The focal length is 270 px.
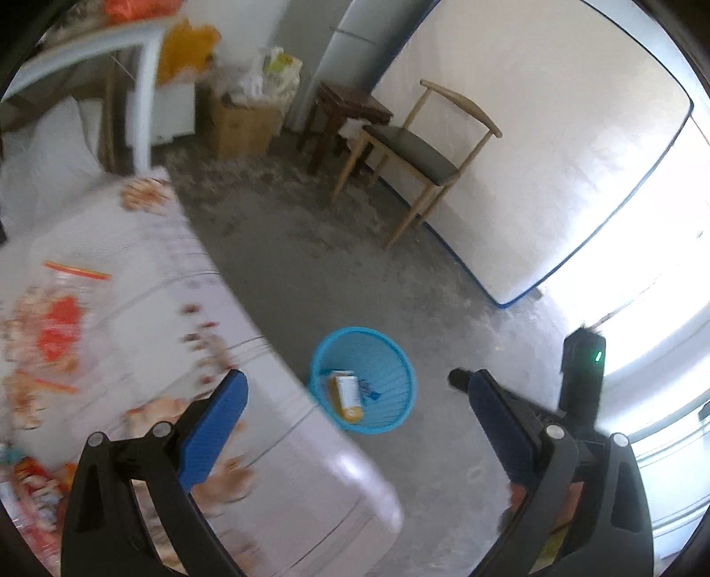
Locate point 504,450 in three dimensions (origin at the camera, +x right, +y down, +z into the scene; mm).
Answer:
(51, 52, 73)

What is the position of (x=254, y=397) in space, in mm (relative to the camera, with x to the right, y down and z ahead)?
(-94, 92, 230)

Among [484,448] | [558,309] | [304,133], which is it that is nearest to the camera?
[484,448]

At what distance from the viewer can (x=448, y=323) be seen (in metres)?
1.12

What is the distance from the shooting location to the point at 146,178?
302 millimetres

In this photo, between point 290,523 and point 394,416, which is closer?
point 290,523

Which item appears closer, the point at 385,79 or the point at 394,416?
the point at 394,416

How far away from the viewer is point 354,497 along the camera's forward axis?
213mm

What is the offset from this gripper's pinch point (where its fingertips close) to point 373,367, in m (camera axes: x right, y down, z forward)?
(0.050, 0.148, 0.583)

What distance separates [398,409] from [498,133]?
1.10 m

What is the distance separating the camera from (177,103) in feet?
2.82

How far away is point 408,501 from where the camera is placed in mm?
649

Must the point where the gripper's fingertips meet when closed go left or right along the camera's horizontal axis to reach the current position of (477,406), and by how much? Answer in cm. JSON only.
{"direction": "right", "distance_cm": 5.1}

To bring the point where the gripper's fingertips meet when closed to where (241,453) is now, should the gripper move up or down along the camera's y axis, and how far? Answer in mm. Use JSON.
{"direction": "down", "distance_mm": 100}

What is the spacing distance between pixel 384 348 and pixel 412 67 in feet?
4.92

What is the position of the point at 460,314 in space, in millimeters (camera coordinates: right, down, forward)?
(490, 70, 1198)

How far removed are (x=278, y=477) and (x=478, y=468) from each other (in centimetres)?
92.8

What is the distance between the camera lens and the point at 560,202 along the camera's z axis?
36.81 inches

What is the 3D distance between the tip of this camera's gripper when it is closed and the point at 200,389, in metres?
0.17

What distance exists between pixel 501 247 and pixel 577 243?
1.347 ft

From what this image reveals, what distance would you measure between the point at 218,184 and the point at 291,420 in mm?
1106

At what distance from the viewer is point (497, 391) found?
0.09 m

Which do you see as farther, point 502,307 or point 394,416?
point 502,307

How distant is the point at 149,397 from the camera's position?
0.18 metres

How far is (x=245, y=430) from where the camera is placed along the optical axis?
20.8 cm

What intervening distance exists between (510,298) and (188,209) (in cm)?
158.4

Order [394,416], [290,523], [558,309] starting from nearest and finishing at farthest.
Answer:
[290,523]
[394,416]
[558,309]
